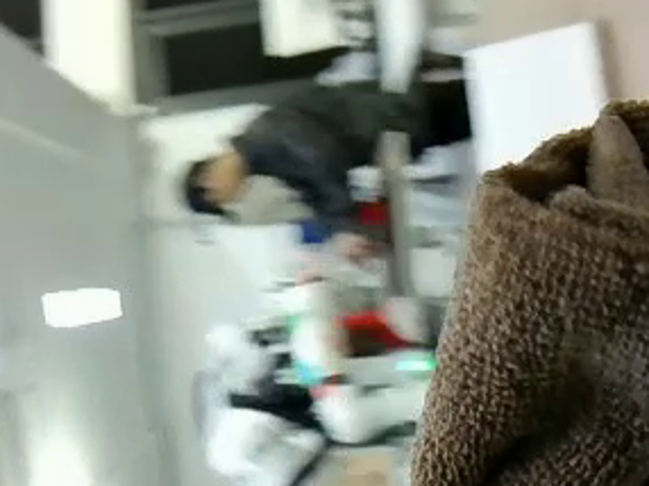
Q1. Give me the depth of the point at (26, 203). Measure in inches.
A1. 156.1

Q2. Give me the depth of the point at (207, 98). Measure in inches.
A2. 236.6

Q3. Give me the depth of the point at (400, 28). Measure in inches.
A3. 74.2

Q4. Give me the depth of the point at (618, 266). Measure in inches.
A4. 3.9

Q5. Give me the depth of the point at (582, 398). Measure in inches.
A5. 4.1

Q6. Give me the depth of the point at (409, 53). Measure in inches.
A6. 72.0

